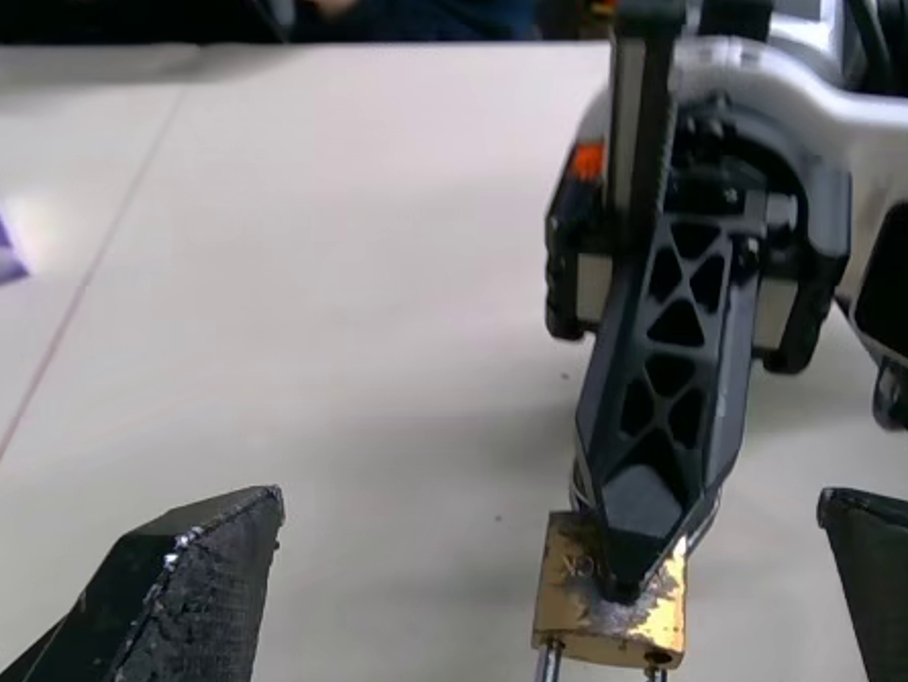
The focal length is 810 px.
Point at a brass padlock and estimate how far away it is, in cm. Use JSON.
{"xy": [580, 623], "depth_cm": 12.5}
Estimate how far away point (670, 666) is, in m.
0.13
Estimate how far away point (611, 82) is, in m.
0.14
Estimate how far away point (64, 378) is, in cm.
34.7
